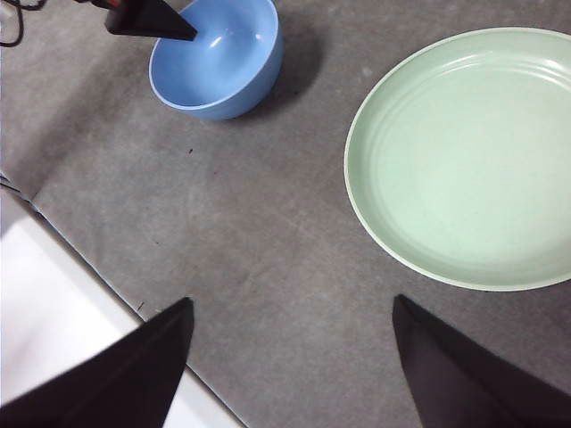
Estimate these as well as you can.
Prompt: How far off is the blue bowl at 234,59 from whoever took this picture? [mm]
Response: I'd say 423 mm.

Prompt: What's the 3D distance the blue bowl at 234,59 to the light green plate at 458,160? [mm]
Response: Straight line: 251 mm.

